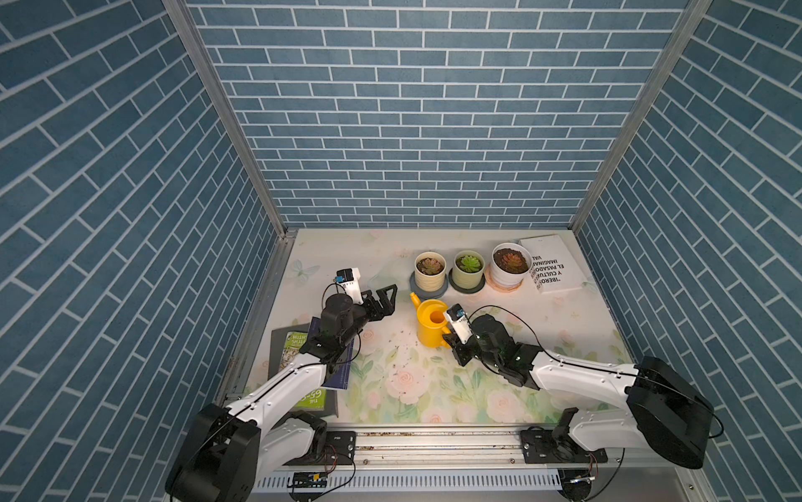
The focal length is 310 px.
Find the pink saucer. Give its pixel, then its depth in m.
(495, 286), 1.048 m
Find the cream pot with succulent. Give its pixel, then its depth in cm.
(429, 267), 101.0 cm
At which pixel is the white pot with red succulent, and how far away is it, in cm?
(511, 264), 99.9 cm
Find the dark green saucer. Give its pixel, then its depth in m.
(451, 283), 1.053 m
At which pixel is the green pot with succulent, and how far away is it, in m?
(468, 265), 1.019 m
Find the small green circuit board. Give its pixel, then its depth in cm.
(300, 480), 73.3 cm
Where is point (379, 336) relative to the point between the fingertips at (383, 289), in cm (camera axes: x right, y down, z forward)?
-2.5, 15.6, 11.1
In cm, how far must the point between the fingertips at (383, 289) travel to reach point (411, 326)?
19.6
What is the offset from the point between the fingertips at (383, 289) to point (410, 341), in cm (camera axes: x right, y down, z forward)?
7.2, 17.1, 10.0
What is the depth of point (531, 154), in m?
1.01
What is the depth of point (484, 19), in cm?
74.1
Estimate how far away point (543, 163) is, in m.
1.05
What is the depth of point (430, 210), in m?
1.19
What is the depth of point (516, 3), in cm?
71.6
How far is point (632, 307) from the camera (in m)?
0.95
